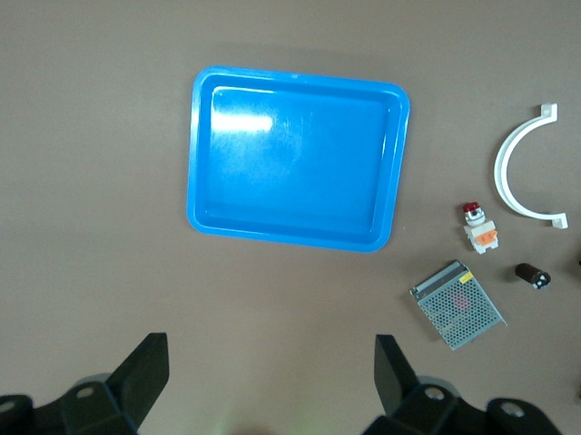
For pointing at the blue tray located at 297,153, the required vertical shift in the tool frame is up.
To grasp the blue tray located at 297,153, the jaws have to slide right.
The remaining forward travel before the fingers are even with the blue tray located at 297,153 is 425 millimetres.
